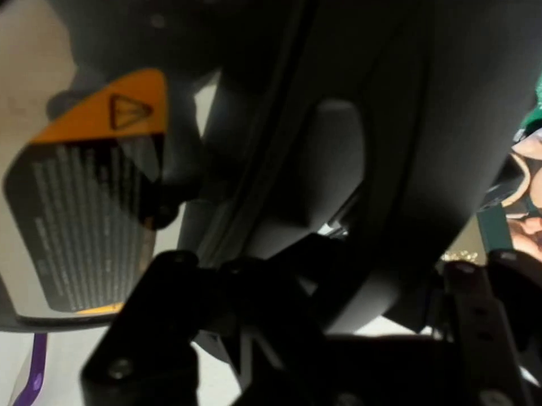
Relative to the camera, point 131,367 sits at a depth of 8.3 centimeters.
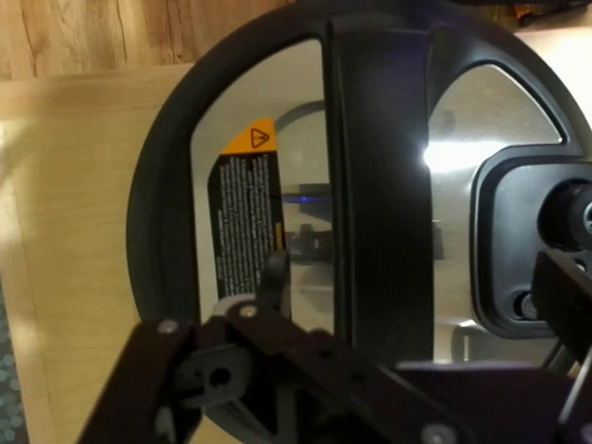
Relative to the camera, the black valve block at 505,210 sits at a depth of 20.3 centimeters.
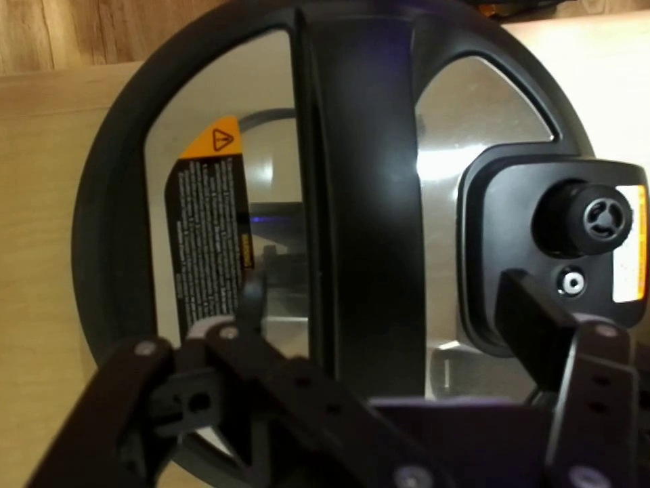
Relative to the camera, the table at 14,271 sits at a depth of 24.5 centimeters.
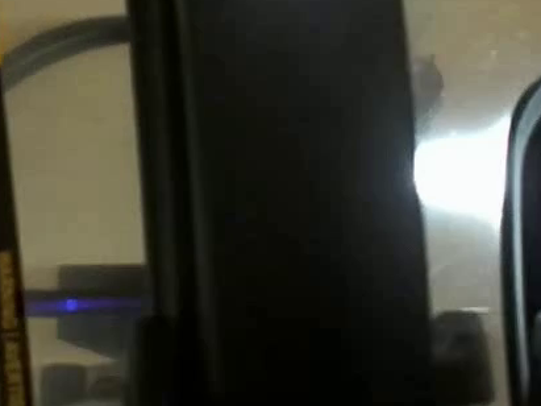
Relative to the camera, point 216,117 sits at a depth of 14.4 centimeters.
